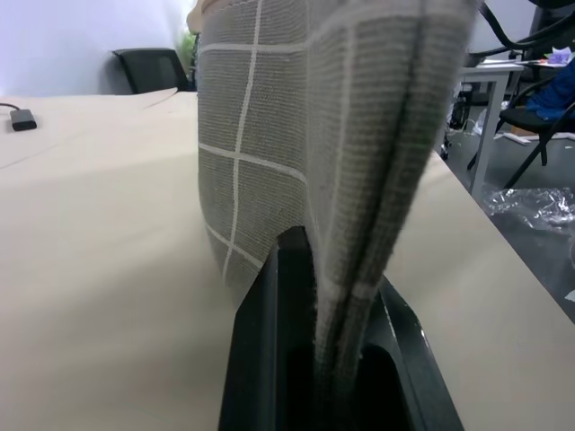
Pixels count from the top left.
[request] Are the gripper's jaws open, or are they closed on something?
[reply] They look closed on the item between them.
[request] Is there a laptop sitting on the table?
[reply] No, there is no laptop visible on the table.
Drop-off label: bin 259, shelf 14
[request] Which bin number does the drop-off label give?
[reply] Bin 259
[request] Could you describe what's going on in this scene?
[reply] A dark gripper is holding up a piece of grey cloth with pale grid lines above a light-colored tabletop. Behind it are a black chair, another table and some clear plastic on a grey floor, with a small dark object on the left side of the tabletop.
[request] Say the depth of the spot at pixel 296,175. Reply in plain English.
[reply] It's about 9.5cm away.
